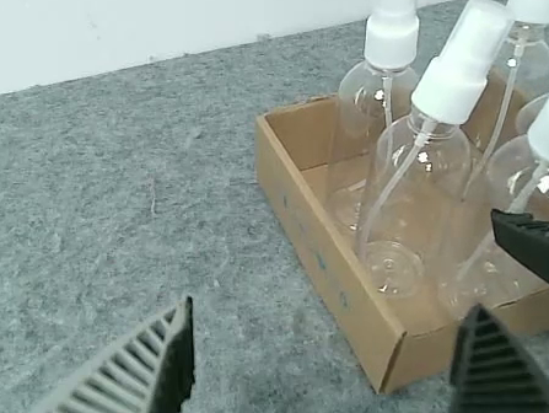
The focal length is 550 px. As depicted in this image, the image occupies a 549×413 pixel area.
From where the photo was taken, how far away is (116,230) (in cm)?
34.9

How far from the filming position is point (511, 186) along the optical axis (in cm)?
23.0

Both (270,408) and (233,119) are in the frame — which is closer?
(270,408)

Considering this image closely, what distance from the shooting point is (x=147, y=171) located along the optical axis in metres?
0.39

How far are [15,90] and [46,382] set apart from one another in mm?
295

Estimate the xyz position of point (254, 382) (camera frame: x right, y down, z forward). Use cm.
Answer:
(-1.0, 8.9, 27.7)

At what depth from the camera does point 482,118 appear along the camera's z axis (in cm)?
36.5

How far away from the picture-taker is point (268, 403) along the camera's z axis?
0.27 meters

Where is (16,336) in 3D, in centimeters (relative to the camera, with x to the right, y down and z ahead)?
(-14.2, 7.1, 29.8)

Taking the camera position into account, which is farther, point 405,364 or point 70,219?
point 70,219

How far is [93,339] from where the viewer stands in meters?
0.30

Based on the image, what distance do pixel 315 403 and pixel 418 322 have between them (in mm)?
72

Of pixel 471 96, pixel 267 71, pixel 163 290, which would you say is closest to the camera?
pixel 471 96

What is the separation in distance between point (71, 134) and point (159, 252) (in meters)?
0.14

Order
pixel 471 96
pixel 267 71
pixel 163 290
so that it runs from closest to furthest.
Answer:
pixel 471 96 → pixel 163 290 → pixel 267 71

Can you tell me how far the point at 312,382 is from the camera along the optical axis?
27.7 cm

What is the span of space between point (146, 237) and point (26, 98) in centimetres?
18.7

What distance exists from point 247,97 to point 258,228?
133 millimetres

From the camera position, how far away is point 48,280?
323 mm

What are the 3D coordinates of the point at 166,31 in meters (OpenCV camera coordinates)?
(-0.096, -0.155, 0.492)

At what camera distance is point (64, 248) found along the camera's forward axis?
0.34m

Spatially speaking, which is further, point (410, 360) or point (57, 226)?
point (57, 226)

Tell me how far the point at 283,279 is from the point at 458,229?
103mm
